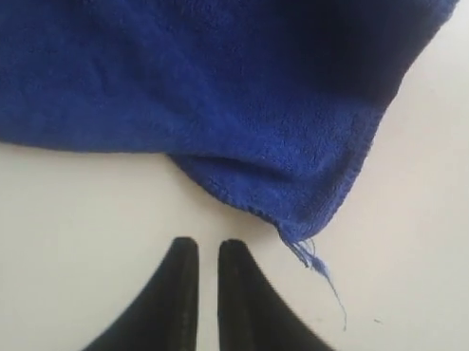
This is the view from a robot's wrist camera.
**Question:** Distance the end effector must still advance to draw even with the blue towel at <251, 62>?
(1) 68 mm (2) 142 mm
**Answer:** 2

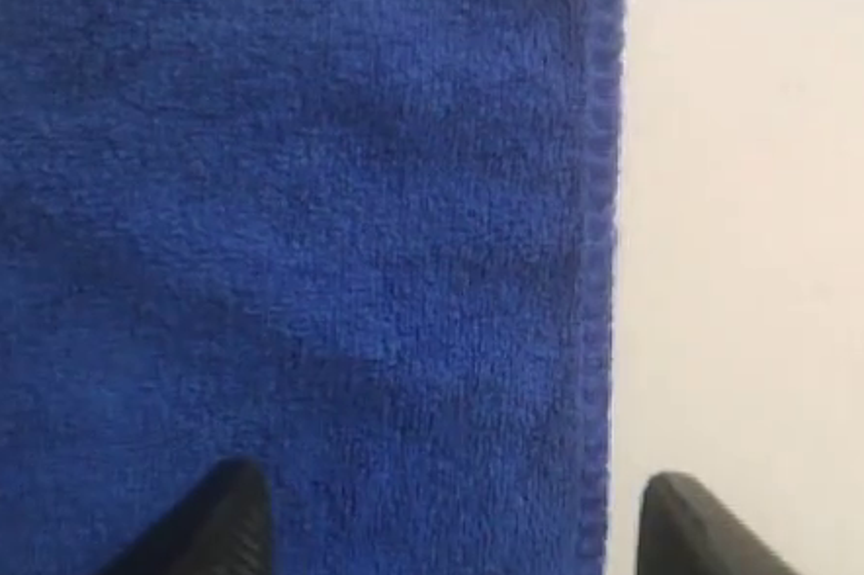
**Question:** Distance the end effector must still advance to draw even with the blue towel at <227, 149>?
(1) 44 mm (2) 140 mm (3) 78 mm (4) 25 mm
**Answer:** 1

